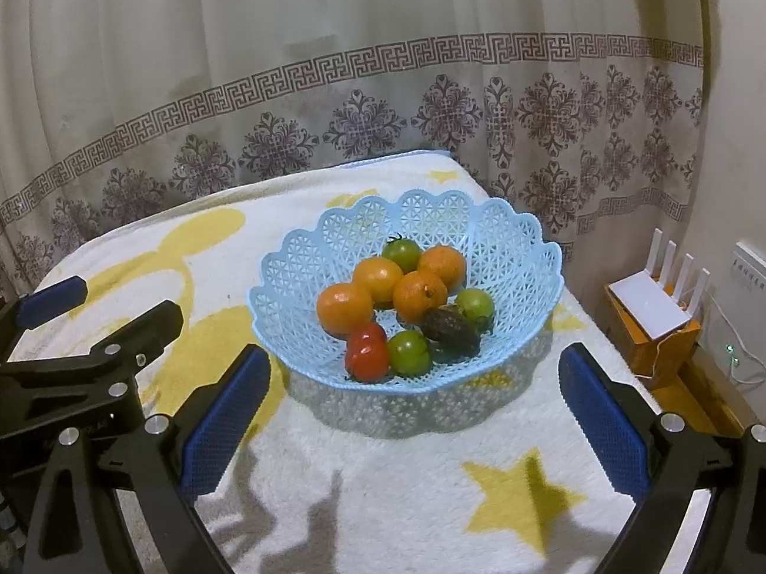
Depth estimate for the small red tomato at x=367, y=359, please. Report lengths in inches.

8.0in

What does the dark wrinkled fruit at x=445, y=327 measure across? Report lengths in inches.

0.9in

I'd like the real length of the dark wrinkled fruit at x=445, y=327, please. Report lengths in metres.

0.041m

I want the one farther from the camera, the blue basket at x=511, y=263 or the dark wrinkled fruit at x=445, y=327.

The blue basket

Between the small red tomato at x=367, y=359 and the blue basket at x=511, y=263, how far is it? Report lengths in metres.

0.138m

